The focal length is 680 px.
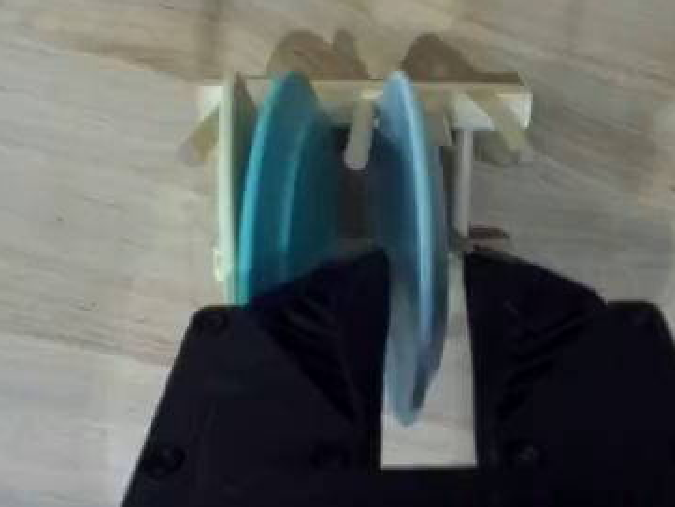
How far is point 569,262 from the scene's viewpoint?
0.968ft

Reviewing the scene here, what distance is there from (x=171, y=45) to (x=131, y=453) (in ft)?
0.669

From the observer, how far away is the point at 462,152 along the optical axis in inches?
10.64

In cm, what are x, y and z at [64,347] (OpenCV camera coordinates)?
(-12.4, 4.2, 33.4)

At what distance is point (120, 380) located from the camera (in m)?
0.340

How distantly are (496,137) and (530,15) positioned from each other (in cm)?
4.9

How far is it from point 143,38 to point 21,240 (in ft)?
0.349

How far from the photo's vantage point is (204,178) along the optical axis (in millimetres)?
291

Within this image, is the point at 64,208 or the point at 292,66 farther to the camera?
the point at 64,208

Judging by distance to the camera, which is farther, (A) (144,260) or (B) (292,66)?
(A) (144,260)

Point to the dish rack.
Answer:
[359, 116]

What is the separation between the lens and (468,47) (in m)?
0.258

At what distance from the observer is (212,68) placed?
0.886 feet

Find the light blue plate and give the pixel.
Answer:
(410, 217)

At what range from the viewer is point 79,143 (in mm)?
289

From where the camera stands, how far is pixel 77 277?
317mm

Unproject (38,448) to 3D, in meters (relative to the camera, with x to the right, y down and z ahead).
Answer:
(-0.145, 0.095, 0.362)

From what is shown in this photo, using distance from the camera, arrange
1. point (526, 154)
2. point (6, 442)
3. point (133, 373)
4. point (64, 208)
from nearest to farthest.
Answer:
point (526, 154), point (64, 208), point (133, 373), point (6, 442)

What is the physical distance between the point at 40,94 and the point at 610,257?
0.245m
